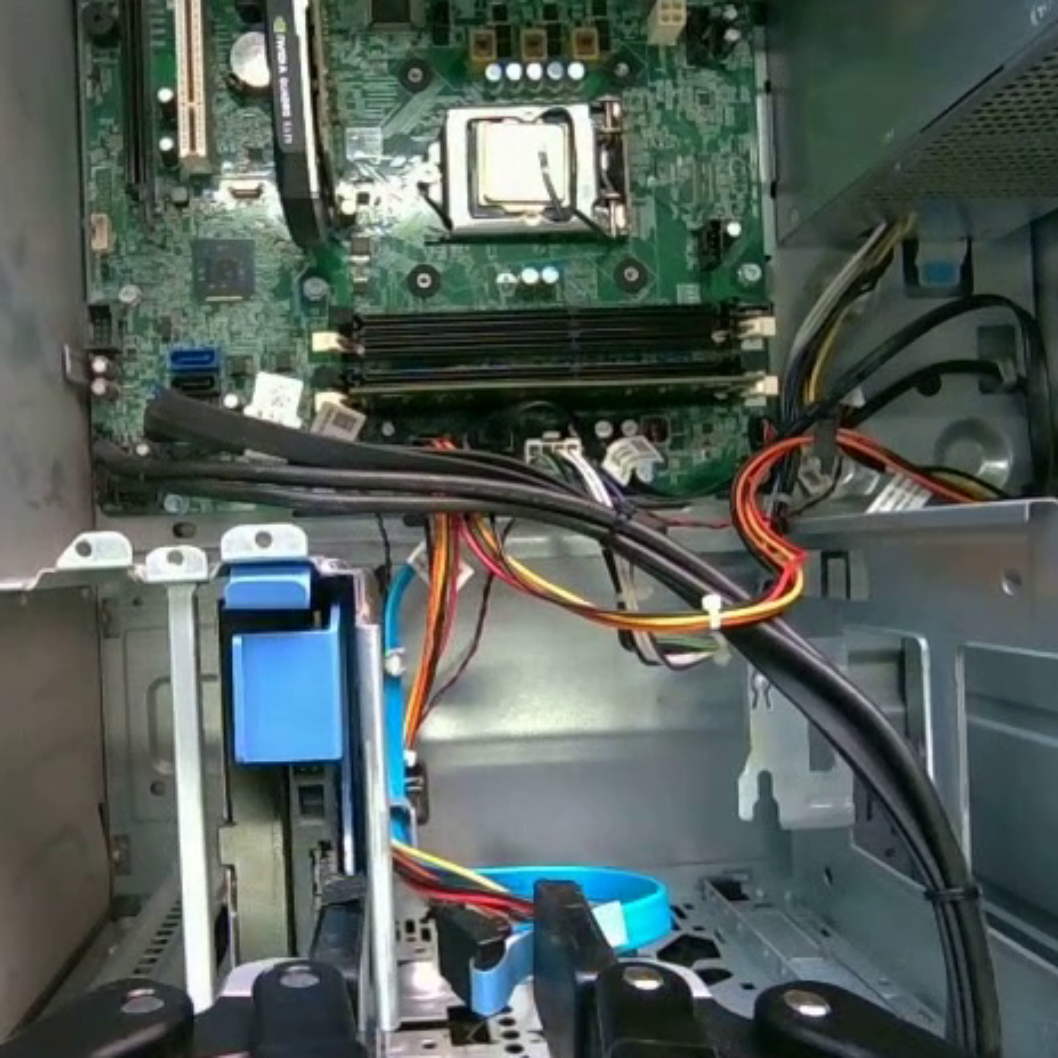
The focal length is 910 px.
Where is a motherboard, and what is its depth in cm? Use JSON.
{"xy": [404, 222], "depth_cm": 32.2}
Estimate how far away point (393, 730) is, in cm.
25.9
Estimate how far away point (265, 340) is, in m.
0.320
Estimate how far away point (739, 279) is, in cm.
32.5
